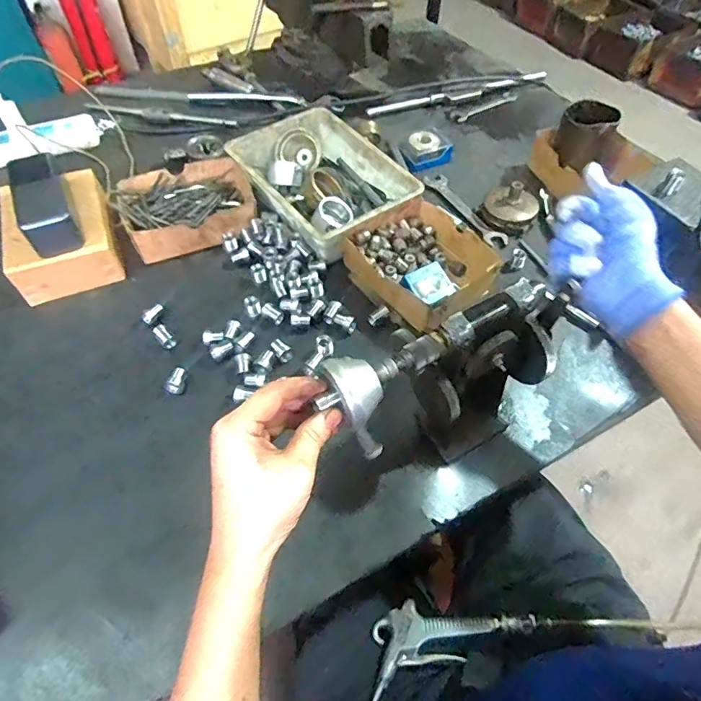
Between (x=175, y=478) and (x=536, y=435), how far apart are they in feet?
1.211

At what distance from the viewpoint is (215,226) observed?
64.2 cm

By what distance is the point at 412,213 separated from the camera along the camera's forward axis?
0.661m

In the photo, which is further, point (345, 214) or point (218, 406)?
point (345, 214)

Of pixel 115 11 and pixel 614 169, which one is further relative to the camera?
pixel 115 11

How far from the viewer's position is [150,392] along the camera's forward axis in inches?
20.99

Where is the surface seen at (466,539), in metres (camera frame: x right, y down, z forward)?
(0.145, 0.237, 0.606)

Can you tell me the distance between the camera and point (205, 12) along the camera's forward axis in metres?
1.882

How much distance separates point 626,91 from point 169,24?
193.2cm

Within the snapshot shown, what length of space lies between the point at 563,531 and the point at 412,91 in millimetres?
787

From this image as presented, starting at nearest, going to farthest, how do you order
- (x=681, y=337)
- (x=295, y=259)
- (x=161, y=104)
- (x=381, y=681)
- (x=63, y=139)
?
(x=681, y=337) → (x=381, y=681) → (x=295, y=259) → (x=63, y=139) → (x=161, y=104)

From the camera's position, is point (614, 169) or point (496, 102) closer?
point (614, 169)

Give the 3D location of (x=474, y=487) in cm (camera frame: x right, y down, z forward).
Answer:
(12.1, 13.5, 47.4)

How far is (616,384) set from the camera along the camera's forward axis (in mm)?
551

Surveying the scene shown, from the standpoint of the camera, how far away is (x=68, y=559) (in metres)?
0.413

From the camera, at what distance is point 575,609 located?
506mm

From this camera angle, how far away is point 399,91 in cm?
90.2

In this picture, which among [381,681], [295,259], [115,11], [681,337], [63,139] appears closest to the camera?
[681,337]

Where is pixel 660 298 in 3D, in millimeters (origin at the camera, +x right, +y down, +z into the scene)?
(251, -42, 392)

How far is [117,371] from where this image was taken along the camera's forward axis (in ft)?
1.801

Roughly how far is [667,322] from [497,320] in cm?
14.0

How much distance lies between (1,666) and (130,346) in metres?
0.317

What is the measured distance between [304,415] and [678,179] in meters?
0.513
